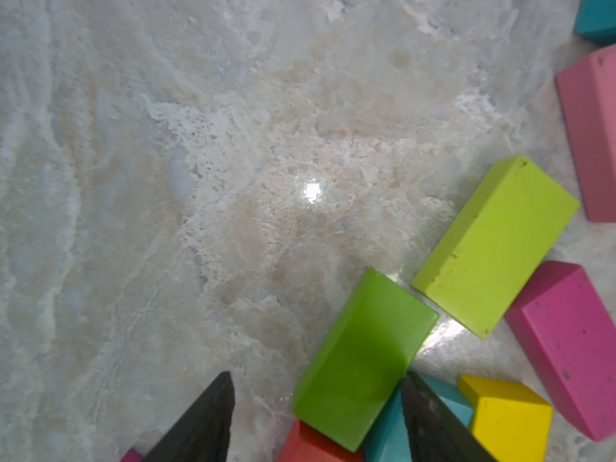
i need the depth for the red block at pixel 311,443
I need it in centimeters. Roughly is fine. 10 cm.
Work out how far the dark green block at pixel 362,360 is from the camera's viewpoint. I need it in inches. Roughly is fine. 4 in.
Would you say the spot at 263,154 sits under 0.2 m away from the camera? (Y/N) Y.
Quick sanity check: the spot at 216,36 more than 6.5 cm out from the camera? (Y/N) Y.
